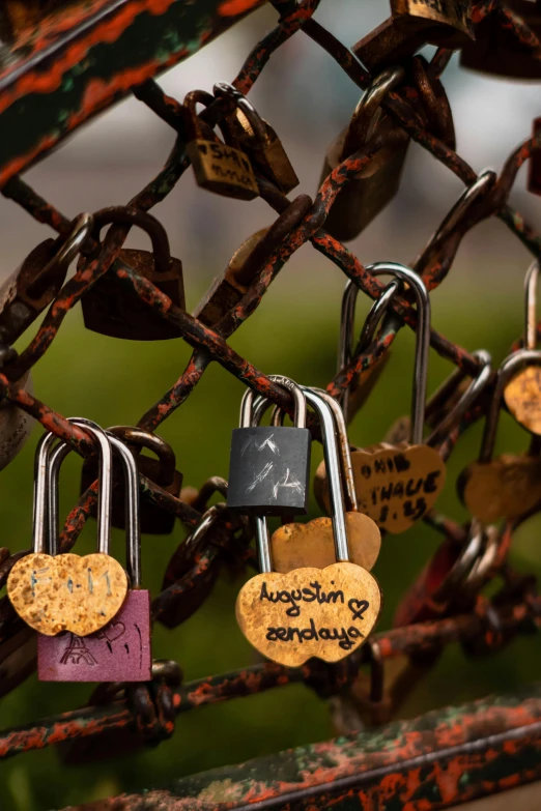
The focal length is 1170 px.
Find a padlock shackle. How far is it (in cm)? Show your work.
Pixel: (330, 462)
Edge pixels: (307, 387), (348, 559)
Size in pixels = √((348 - 307)² + (559 - 387)²) = 177 px
Actual size ≈ 5.3 cm
Distance = focal length × actual size / size in pixels = 1170 × 5.3 / 177 = 35.0 cm
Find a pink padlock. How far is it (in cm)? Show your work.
Pixel: (134, 614)
Edge pixels: (92, 424), (105, 681)
Size in pixels = √((105 - 92)² + (681 - 424)²) = 257 px
Actual size ≈ 7.5 cm
Distance = focal length × actual size / size in pixels = 1170 × 7.5 / 257 = 34.1 cm
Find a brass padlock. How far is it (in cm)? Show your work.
Pixel: (375, 171)
Edge pixels: (346, 239), (390, 69)
Size in pixels = √((390 - 346)² + (239 - 69)²) = 176 px
Actual size ≈ 5.9 cm
Distance = focal length × actual size / size in pixels = 1170 × 5.9 / 176 = 39.2 cm
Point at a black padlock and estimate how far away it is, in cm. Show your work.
Pixel: (269, 463)
Edge pixels: (264, 514), (295, 386)
Size in pixels = √((295 - 264)² + (514 - 386)²) = 132 px
Actual size ≈ 3.9 cm
Distance = focal length × actual size / size in pixels = 1170 × 3.9 / 132 = 34.6 cm
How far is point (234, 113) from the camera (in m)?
0.358
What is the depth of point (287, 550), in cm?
35.6
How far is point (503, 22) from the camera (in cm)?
38.8
